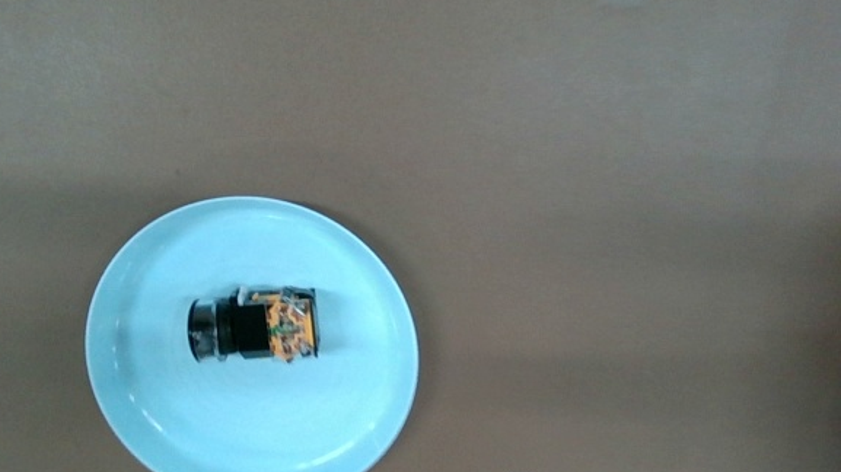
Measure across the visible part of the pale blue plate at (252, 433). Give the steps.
True size ≈ 18.5 cm
Opposite edges: (86, 351), (417, 351)
Apparent size = 417 − 86 = 331 px
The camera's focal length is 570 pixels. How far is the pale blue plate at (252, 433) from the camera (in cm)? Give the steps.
Depth = focal length × true size / apparent size = 570 × 18.5 / 331 = 31.9 cm
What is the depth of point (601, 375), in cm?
33.9
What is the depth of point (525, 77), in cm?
30.0
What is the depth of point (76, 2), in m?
0.291
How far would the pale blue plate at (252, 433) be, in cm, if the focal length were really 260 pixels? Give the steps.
Depth = focal length × true size / apparent size = 260 × 18.5 / 331 = 14.5 cm
